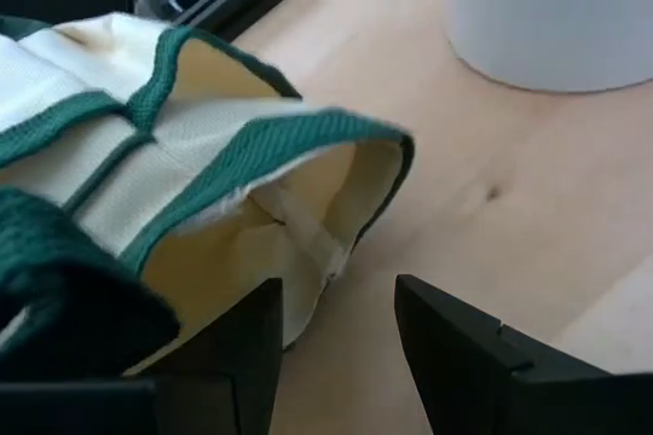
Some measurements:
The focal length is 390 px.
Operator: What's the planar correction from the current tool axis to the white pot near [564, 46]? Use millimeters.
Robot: It's 69 millimeters right and 65 millimeters up in the gripper's frame.
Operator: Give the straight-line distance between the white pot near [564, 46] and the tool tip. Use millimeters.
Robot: I estimate 99 millimeters.
